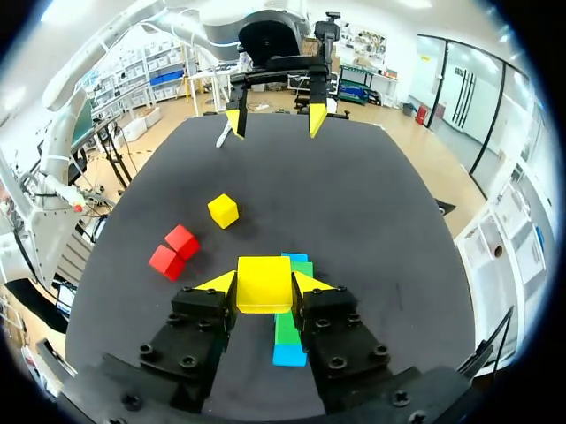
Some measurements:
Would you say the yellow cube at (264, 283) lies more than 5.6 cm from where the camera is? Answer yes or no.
Yes
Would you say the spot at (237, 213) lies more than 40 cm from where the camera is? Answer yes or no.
No
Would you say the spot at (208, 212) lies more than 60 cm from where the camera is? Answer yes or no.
No
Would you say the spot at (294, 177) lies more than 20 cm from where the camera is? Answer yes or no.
Yes
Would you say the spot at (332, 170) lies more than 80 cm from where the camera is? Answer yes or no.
No
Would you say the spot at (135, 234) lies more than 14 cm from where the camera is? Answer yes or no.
Yes
